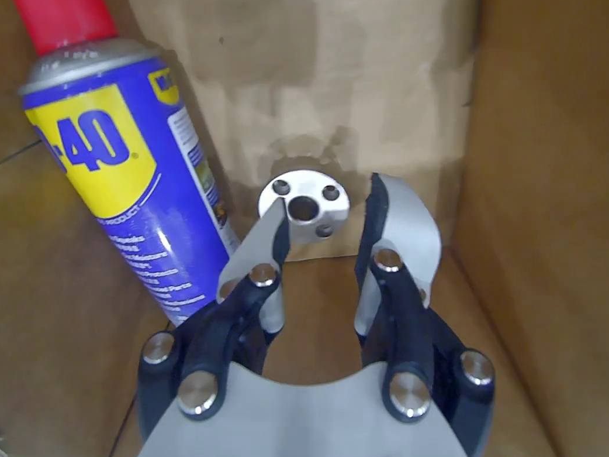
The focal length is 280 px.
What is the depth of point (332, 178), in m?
0.174
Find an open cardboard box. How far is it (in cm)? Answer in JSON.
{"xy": [565, 137], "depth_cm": 9.2}
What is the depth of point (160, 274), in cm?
15.2
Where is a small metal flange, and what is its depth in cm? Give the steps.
Location: (303, 184)
Opposite edges: (272, 179), (339, 229)
Apparent size = √((339 - 272)² + (229 - 179)²) = 84 px
Real size ≈ 5.4 cm
Distance = focal length · real size / apparent size = 280 · 5.4 / 84 = 18.0 cm
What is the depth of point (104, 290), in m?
0.152
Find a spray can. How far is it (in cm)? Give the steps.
Location: (128, 177)
Opposite edges: (66, 173), (181, 95)
Apparent size = √((181 - 66)² + (173 - 95)²) = 139 px
Real size ≈ 6.1 cm
Distance = focal length · real size / apparent size = 280 · 6.1 / 139 = 12.3 cm
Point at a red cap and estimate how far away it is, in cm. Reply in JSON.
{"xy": [62, 8], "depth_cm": 10.0}
